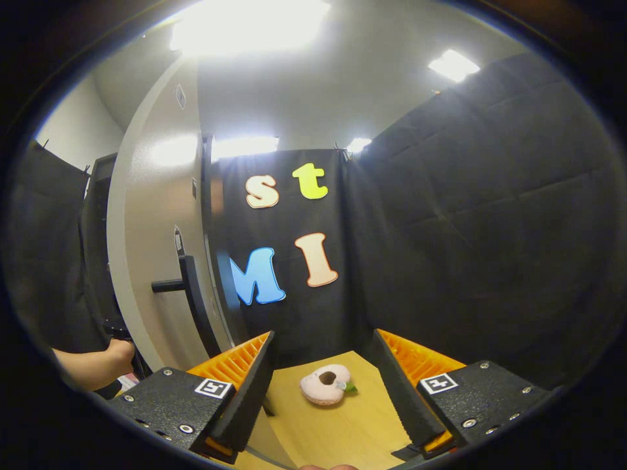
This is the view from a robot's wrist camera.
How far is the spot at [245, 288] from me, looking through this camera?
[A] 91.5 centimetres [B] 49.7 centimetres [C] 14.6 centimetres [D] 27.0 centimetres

[A]

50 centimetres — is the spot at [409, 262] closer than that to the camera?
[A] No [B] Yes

[A]

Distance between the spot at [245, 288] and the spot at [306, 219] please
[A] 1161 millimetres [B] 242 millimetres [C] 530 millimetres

[C]

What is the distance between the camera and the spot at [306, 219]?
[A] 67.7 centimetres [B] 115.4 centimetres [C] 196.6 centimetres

[B]

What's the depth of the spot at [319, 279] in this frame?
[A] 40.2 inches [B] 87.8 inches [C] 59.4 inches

[A]

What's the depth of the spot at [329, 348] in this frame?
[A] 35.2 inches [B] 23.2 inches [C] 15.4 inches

[A]

